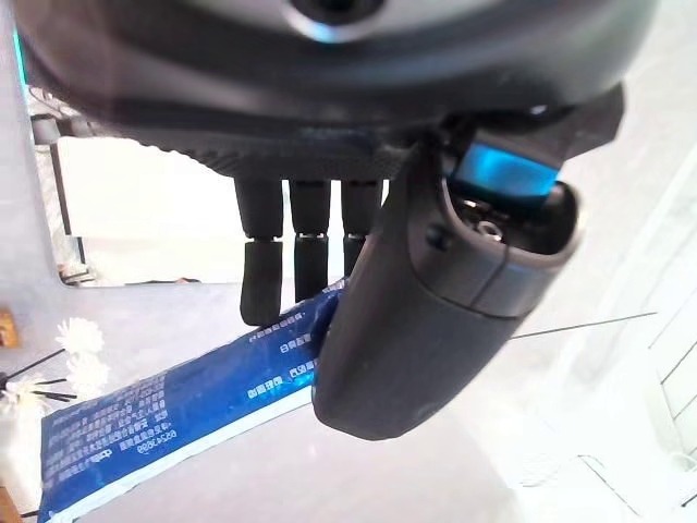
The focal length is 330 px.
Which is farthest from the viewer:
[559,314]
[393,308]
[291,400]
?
[559,314]

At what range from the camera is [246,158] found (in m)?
0.079

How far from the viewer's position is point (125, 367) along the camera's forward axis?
448mm

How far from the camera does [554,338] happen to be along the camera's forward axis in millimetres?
772

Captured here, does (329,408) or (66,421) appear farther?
(66,421)

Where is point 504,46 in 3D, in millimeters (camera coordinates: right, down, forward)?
(19, -27, 39)

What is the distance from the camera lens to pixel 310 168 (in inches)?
3.53

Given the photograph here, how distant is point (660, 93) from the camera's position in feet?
1.876

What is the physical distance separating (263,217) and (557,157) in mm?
109

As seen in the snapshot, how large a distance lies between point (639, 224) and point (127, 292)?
968 millimetres

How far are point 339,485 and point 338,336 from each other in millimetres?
775

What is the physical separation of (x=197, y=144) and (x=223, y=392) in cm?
8.0

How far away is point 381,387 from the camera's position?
0.075m

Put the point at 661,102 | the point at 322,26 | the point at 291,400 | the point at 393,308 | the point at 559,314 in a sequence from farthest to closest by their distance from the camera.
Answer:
the point at 559,314
the point at 661,102
the point at 291,400
the point at 393,308
the point at 322,26

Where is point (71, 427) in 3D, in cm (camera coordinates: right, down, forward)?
(-9.0, 5.0, 10.7)

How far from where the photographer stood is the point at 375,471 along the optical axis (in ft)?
2.406

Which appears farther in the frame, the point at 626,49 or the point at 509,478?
the point at 509,478

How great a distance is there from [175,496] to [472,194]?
0.759 metres

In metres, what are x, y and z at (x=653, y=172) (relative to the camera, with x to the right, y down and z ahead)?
(0.621, -0.204, 0.669)

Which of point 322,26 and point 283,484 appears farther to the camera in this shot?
point 283,484

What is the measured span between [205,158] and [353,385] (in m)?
0.061

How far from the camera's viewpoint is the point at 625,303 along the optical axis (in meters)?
0.803

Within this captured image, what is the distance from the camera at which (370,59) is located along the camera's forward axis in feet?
0.135
